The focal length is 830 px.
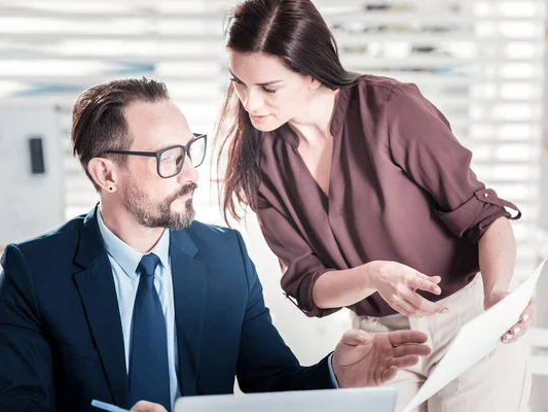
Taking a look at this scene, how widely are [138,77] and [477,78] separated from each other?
3.03 feet

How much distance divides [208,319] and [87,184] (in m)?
0.47

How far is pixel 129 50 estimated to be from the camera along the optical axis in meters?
2.21

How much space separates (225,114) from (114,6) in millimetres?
440

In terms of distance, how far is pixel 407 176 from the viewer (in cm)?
206

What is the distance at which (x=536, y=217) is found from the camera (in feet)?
7.64

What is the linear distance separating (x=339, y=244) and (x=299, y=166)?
0.22 m

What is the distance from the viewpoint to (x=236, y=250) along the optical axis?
2149mm

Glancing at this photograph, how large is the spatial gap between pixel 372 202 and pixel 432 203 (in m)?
0.15

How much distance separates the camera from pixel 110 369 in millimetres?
2042

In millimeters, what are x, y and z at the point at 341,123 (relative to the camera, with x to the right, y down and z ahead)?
(169, -206, 2061)

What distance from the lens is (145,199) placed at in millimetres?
1982

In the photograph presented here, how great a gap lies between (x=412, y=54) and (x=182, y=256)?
2.69 feet

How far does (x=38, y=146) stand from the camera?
2233 millimetres

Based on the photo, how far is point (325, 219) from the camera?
2.09m

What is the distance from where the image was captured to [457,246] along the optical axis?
2104 millimetres

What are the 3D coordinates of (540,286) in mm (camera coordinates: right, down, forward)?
(765, 232, 2380)

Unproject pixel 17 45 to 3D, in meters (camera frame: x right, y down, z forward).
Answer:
(-0.68, -0.43, 2.22)
